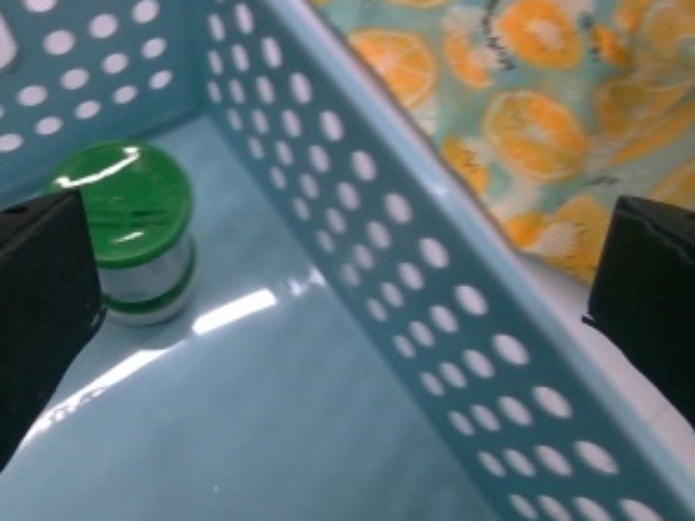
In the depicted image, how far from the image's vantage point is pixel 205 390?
0.560 feet

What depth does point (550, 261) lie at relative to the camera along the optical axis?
0.688ft

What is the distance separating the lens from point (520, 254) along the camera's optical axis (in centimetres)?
21.9

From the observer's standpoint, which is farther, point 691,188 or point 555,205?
point 555,205

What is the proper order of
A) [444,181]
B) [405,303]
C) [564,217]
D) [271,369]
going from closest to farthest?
[444,181] → [405,303] → [271,369] → [564,217]

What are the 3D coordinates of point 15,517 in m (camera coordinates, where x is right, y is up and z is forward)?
(-0.100, -0.077, 0.145)

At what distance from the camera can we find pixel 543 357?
118 millimetres

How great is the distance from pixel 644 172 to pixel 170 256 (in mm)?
169

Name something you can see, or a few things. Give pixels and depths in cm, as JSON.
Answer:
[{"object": "blue basket", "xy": [423, 259], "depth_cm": 13.7}, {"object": "green-lidded jar", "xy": [132, 226], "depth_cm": 13.1}]

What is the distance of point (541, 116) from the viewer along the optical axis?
0.25 metres

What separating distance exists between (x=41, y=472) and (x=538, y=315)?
15.1 cm

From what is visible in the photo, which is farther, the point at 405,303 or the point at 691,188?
the point at 691,188

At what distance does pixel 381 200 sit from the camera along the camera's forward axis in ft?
0.46

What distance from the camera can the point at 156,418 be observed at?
16.4 centimetres

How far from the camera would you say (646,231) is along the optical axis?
0.264 feet

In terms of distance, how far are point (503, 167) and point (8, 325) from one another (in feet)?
0.67

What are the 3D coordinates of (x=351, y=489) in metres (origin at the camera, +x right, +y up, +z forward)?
(0.001, -0.076, 0.169)

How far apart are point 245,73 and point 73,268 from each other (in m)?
0.11
